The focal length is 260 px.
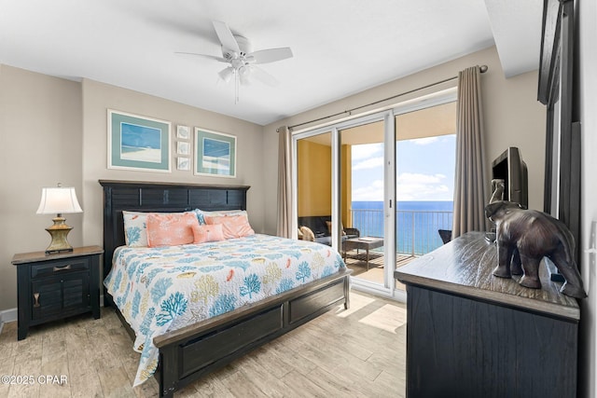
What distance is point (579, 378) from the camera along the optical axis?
0.75 meters

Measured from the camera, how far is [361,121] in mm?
3676

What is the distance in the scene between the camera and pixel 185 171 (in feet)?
13.0

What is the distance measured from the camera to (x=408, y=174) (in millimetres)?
3311

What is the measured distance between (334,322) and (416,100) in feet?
8.75

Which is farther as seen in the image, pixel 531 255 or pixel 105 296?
pixel 105 296

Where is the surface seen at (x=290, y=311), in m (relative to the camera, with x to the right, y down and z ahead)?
(-0.07, 1.04, 2.39)

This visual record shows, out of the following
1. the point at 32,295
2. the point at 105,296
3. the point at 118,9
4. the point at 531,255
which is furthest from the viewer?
the point at 105,296

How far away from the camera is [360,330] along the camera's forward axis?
2.54 meters

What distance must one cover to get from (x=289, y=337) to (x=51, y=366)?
1864 millimetres

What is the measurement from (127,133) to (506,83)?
4.31 metres

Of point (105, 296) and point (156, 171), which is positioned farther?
point (156, 171)

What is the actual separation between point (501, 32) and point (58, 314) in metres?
4.57

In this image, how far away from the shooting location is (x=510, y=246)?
0.84 meters

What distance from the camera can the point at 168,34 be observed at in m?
2.27

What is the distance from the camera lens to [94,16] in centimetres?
205

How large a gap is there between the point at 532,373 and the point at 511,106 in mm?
2509

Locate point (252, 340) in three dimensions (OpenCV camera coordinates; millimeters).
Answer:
(-372, 1143, 2088)

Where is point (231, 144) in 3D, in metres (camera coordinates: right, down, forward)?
(-1.17, -0.96, 4.53)

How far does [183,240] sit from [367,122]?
288 centimetres

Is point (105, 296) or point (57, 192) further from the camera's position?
point (105, 296)

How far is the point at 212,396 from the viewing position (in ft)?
5.58

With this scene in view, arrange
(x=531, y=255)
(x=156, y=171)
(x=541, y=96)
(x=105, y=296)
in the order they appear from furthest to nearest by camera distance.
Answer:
1. (x=156, y=171)
2. (x=105, y=296)
3. (x=541, y=96)
4. (x=531, y=255)
